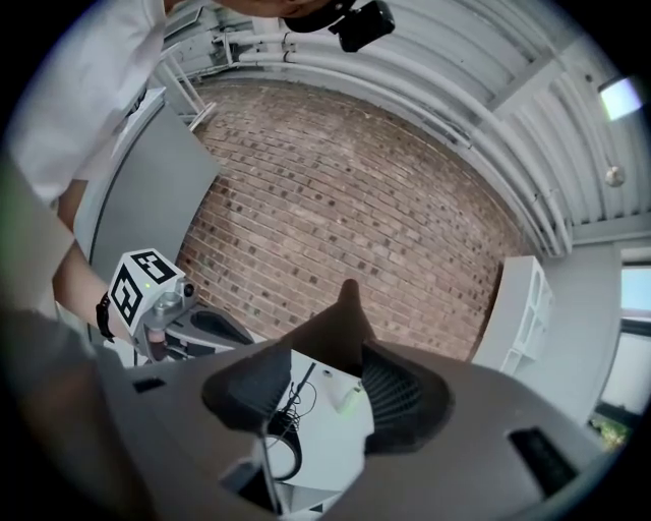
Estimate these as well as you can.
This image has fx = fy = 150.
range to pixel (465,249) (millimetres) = 859
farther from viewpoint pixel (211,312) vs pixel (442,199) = pixel (442,199)
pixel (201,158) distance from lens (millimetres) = 550
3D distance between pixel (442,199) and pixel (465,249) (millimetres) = 381
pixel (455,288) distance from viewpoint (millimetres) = 841
